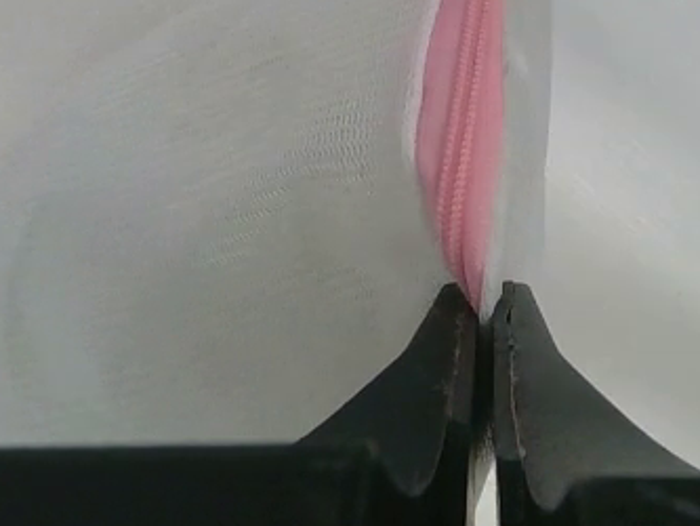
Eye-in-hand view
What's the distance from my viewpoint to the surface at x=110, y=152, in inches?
Looks like 11.6 in.
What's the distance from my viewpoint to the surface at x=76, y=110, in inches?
Looks like 11.8 in.
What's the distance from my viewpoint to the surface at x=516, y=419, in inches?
Looks like 3.3 in.
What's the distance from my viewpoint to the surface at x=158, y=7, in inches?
Looks like 12.5 in.
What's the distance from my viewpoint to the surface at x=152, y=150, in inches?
Looks like 11.7 in.
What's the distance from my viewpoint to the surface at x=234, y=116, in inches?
Looks like 11.9 in.
